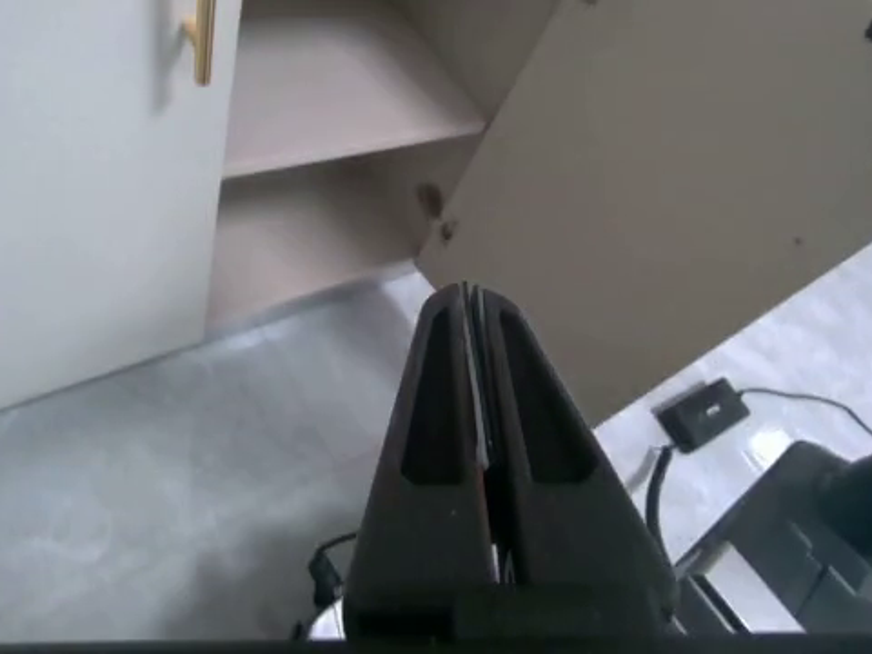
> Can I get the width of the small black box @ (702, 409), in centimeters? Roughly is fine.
10 cm
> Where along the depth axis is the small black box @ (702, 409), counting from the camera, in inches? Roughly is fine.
48 in
